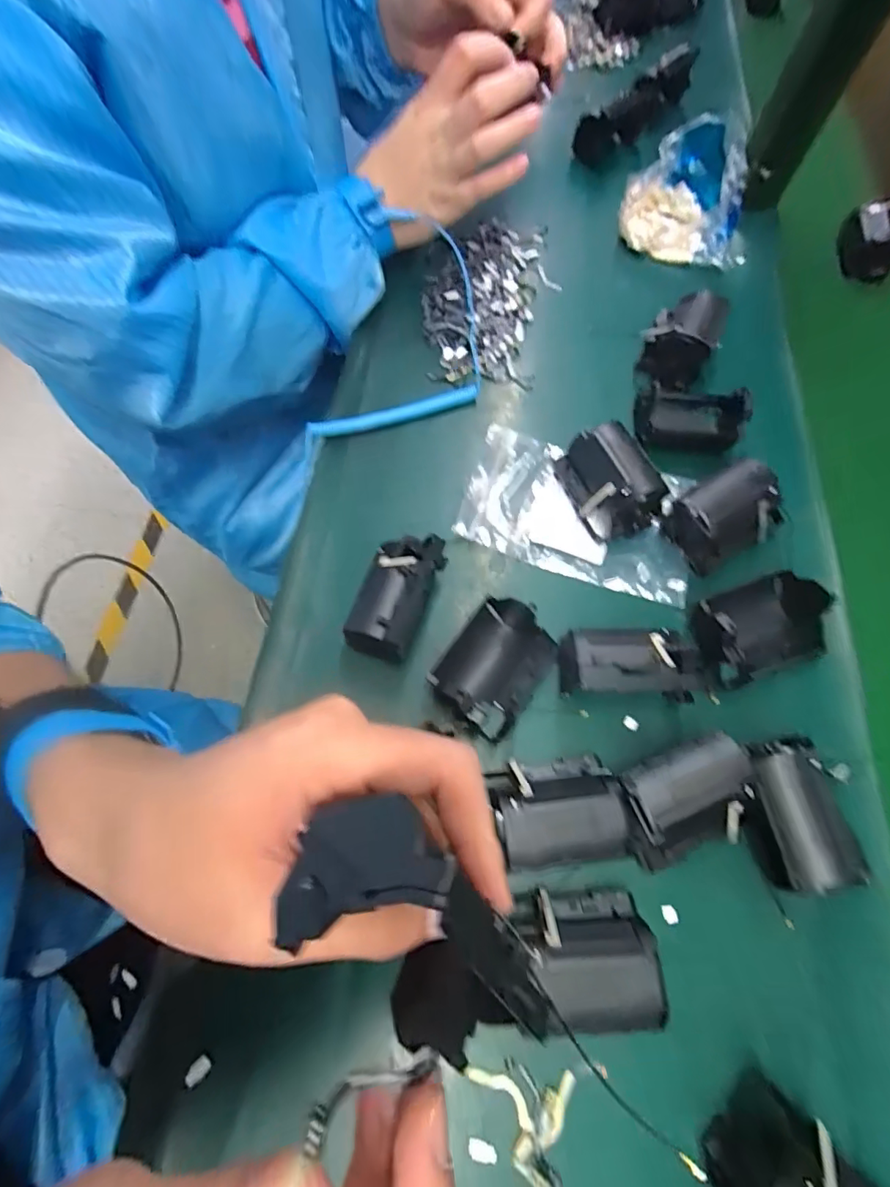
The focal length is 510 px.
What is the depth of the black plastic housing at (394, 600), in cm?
30.0
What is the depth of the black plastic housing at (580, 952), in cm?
23.8
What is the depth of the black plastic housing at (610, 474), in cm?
34.0
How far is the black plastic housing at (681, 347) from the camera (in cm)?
39.2
